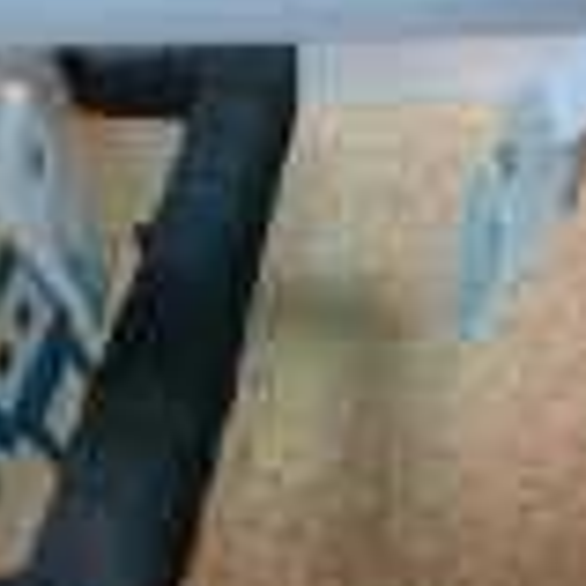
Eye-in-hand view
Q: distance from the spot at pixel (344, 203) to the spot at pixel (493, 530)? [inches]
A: 7.1 inches
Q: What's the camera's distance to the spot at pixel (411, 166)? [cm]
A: 40.4 centimeters
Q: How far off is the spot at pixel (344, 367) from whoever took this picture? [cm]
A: 33.7 centimeters
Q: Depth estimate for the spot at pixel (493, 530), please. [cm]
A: 28.1 centimeters
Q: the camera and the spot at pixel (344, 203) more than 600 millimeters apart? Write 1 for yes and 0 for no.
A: 0
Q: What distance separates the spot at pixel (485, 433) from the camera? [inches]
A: 12.0 inches
